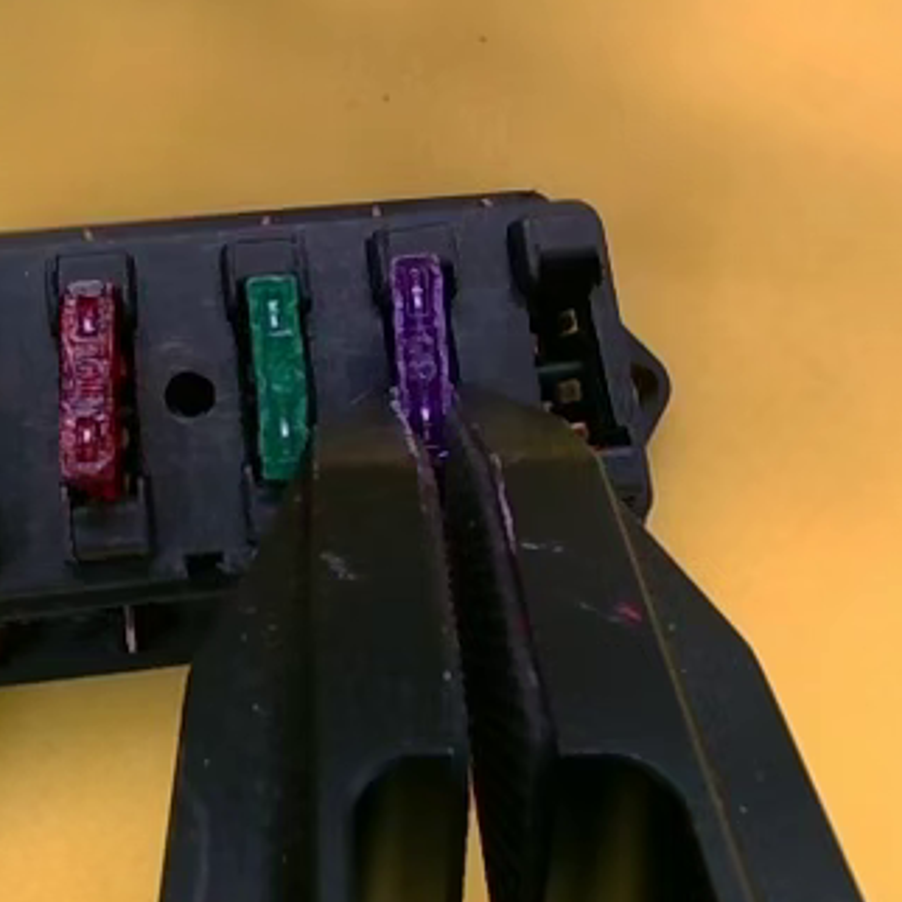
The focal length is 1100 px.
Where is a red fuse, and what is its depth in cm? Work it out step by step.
Position in the image: (93, 373)
Edges: (92, 281), (92, 500)
Size in the image = 500 - 281 = 219 px
Real size ≈ 2.2 cm
Distance = focal length · real size / size in the image = 1100 · 2.2 / 219 = 11.1 cm
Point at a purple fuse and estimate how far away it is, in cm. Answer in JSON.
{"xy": [418, 284], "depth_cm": 11.0}
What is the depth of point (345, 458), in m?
0.080
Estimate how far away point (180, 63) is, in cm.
14.2
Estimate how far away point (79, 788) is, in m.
0.113
